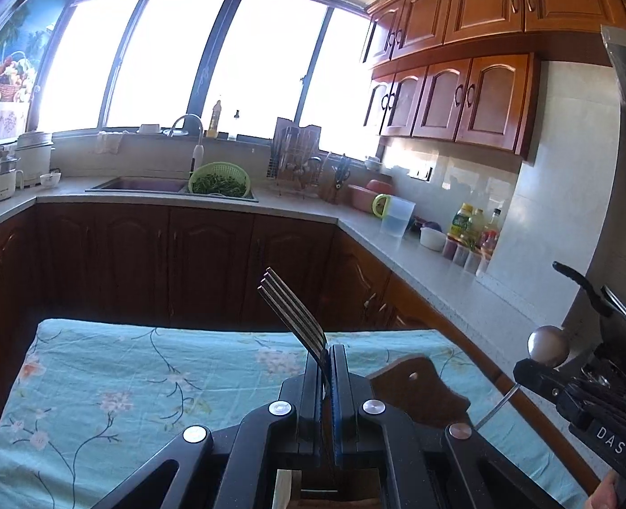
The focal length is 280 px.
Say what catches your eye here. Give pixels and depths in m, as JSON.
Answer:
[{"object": "fork", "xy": [292, 310], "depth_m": 0.102}]

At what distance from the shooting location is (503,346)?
0.437 meters

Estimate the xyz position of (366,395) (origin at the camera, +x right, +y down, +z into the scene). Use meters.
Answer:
(0.017, 0.046, 0.082)

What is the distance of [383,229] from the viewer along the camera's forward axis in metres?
1.168

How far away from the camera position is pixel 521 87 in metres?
0.614

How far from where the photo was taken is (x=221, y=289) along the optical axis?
1.154 metres

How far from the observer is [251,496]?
1.59 inches

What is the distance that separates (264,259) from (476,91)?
3.684 feet

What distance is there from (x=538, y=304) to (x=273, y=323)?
3.659ft

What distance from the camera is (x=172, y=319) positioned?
1.121m

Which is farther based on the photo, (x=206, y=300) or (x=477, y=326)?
(x=206, y=300)

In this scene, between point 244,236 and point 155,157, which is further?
point 155,157

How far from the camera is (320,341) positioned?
10.8 cm

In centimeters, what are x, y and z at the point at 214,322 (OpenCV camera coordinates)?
(-45.5, 30.4, 119.8)

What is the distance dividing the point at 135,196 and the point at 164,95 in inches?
36.36

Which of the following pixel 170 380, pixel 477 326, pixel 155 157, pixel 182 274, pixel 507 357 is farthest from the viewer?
pixel 155 157

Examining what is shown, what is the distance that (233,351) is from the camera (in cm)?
34.8

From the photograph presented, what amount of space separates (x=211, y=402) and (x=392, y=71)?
67.75 inches
